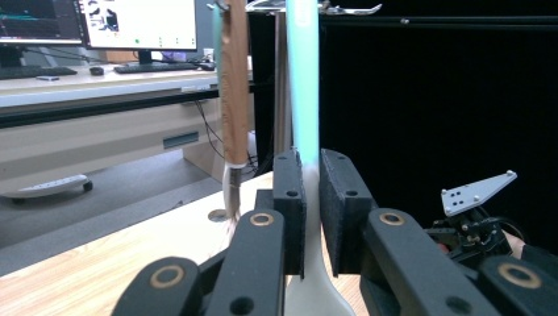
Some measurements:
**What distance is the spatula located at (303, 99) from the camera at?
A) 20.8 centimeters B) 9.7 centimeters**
B)

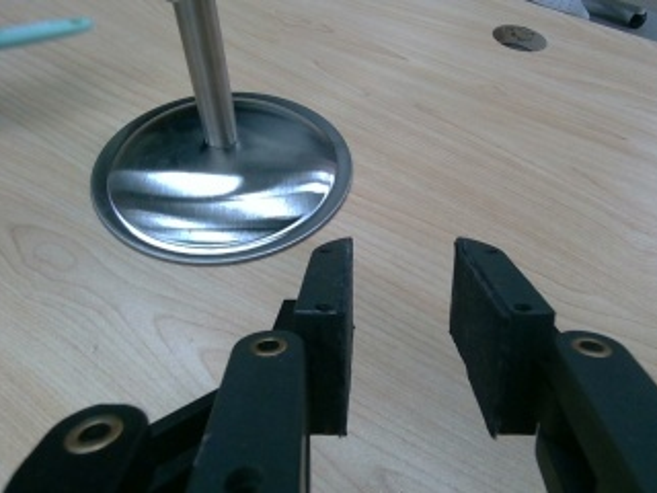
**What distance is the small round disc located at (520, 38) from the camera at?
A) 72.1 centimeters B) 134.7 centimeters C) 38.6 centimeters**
C)

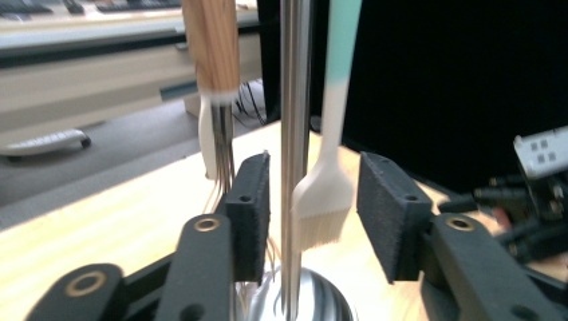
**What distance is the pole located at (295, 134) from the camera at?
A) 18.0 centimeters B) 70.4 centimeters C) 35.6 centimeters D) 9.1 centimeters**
A)

